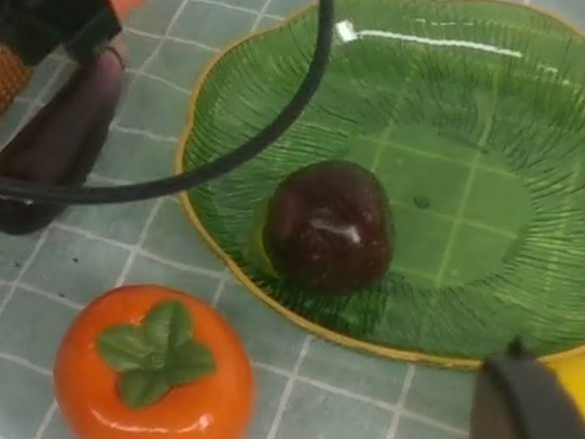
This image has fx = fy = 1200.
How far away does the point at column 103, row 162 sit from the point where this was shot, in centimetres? 64.9 centimetres
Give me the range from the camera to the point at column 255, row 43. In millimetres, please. 660 millimetres
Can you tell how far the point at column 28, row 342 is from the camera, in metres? 0.570 metres
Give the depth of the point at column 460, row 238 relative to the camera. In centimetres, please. 62.4 centimetres
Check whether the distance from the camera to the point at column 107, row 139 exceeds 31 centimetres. Yes
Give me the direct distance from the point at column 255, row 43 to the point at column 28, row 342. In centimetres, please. 20.9 centimetres
